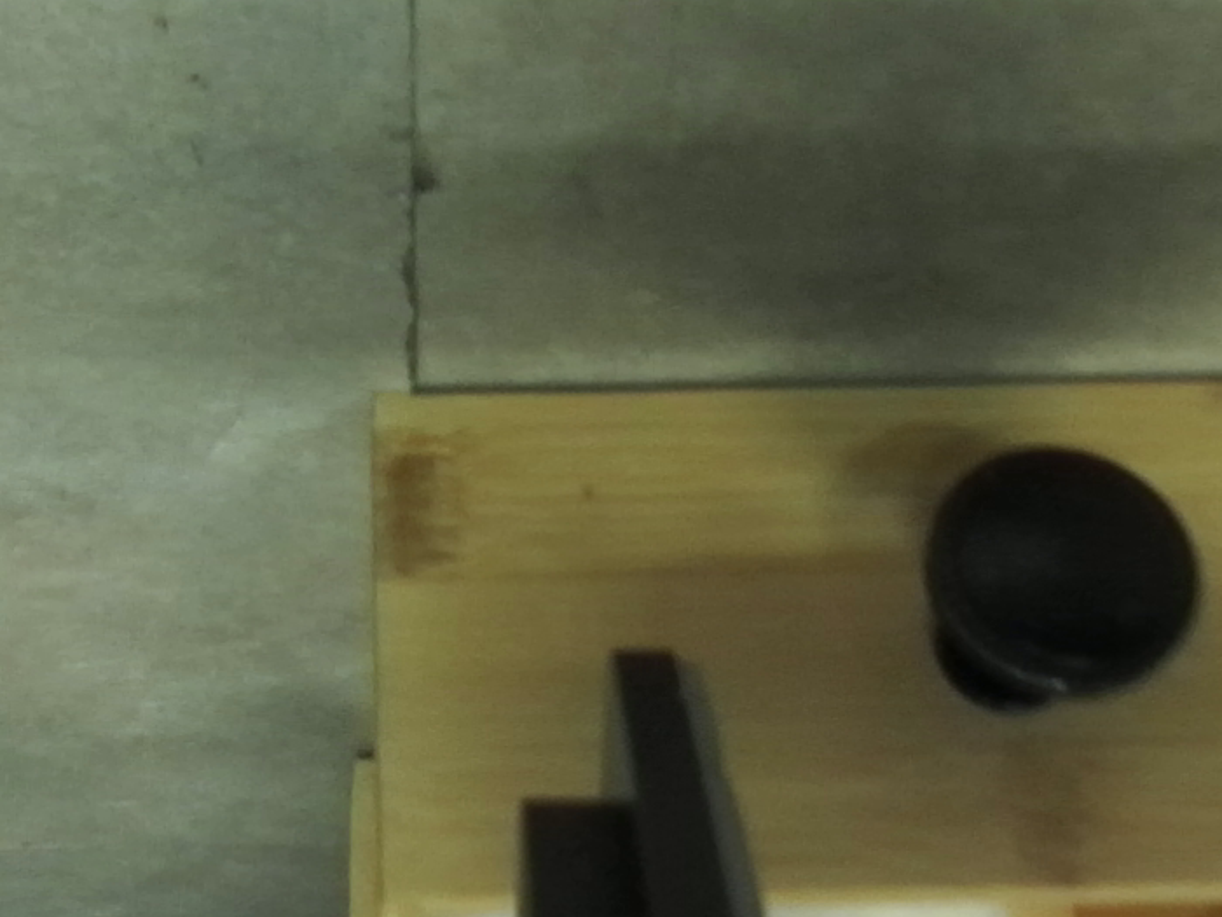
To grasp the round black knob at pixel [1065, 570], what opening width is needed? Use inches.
Around 1.2 inches.

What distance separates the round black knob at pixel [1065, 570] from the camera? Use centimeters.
Around 20.6 centimeters.

